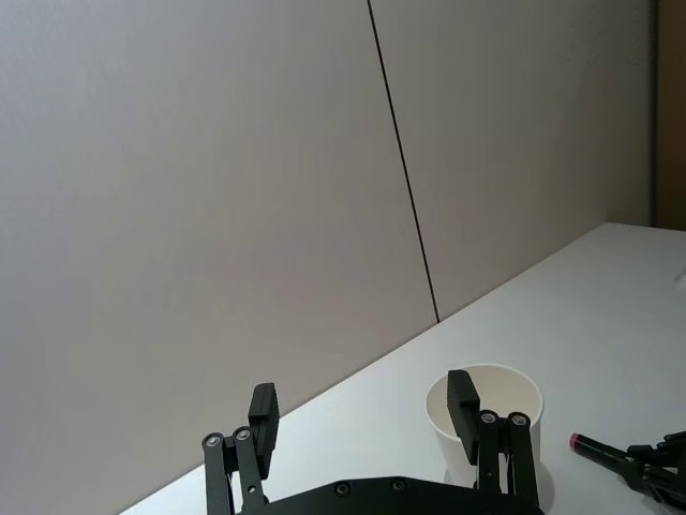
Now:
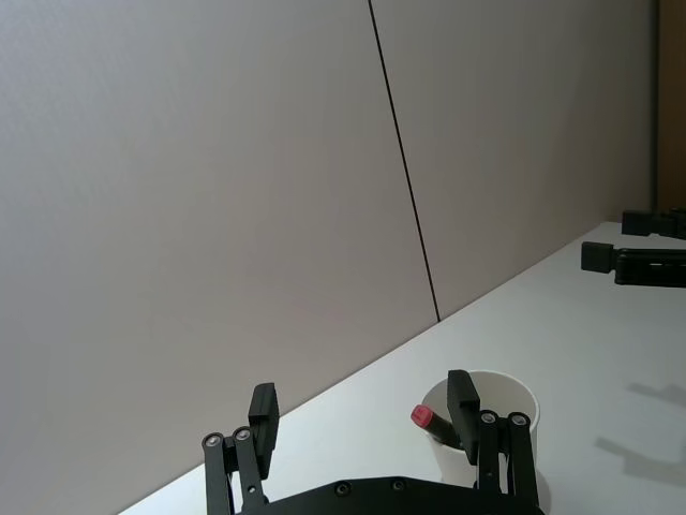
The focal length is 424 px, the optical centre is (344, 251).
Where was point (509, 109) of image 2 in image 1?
[508, 110]
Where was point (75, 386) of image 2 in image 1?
[76, 386]
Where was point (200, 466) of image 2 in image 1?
[201, 466]
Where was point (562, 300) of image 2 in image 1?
[562, 300]
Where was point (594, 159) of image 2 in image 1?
[593, 159]
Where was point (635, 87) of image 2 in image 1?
[633, 87]
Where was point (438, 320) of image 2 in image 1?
[438, 321]
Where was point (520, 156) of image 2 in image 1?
[519, 156]
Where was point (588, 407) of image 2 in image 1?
[589, 405]
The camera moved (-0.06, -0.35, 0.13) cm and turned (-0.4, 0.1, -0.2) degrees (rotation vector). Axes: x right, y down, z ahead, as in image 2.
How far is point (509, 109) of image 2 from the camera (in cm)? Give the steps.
In image 1: (508, 110)
Lens distortion: small
Without the rotation = (508, 110) rotated by (0.4, -0.1, 0.2) degrees = (508, 107)
Parallax in y = 107 - 109 = -2 px, too small to triangulate
Depth: about 62.4 cm
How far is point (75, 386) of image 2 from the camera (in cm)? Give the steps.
In image 1: (76, 386)
Lens distortion: small
Without the rotation = (76, 386) rotated by (0.4, -0.1, 0.2) degrees = (75, 382)
Parallax in y = 382 - 386 = -4 px, too small to triangulate
Depth: about 40.6 cm
